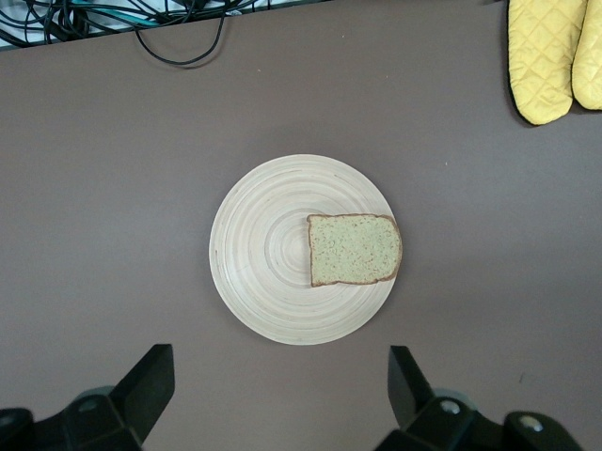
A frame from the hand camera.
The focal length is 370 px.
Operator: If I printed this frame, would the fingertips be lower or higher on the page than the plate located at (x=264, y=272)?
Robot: In the frame, the fingertips appear lower than the plate located at (x=264, y=272).
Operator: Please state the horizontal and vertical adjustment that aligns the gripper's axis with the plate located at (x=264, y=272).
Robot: Shift 5.5 cm to the left and 4.8 cm down.
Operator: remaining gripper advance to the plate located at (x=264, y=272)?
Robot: Something like 43.8 cm.
